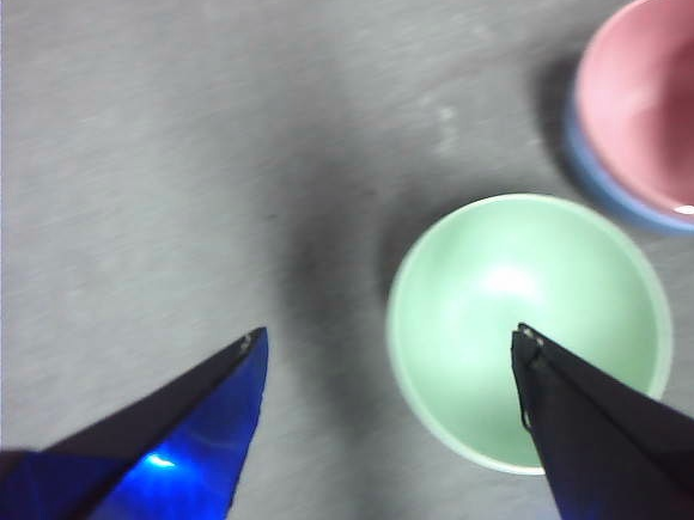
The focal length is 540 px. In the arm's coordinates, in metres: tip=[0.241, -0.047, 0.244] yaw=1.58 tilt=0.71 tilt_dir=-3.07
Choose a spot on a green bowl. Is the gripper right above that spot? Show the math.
Green bowl: pixel (503, 282)
Where the gripper would land: (411, 391)
Error right in the image ≈ 0.063 m
Error up in the image ≈ 0.073 m
Image right, in the arm's axes = (cos(yaw), sin(yaw)) = (cos(1.58), sin(1.58)) = (-0.009, 1.000)
Image up, in the arm's axes = (-sin(yaw), cos(yaw)) = (-1.000, -0.009)
Move = error right × image right + error up × image up = 0.063 × (-0.009, 1.000) + 0.073 × (-1.000, -0.009) = (-0.074, 0.062) m
New position = tip + move = (0.241, -0.047) + (-0.074, 0.062) = (0.167, 0.015) m
Length of the move = √((-0.074)² + 0.062²) = 0.097 m
Lined up (within 0.02 m)? 0.097 ≥ 0.02, so no
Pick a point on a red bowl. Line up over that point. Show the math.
Red bowl: pixel (677, 102)
Where the gripper would land: (411, 391)
Error right in the image ≈ 0.195 m
Error up in the image ≈ 0.201 m
Image right, in the arm's axes = (cos(yaw), sin(yaw)) = (cos(1.58), sin(1.58)) = (-0.009, 1.000)
Image up, in the arm's axes = (-sin(yaw), cos(yaw)) = (-1.000, -0.009)
Move = error right × image right + error up × image up = 0.195 × (-0.009, 1.000) + 0.201 × (-1.000, -0.009) = (-0.203, 0.193) m
New position = tip + move = (0.241, -0.047) + (-0.203, 0.193) = (0.038, 0.146) m
Length of the move = √((-0.203)² + 0.193²) = 0.280 m
Lined up before moving (within 0.02 m)? 0.280 ≥ 0.02, so no
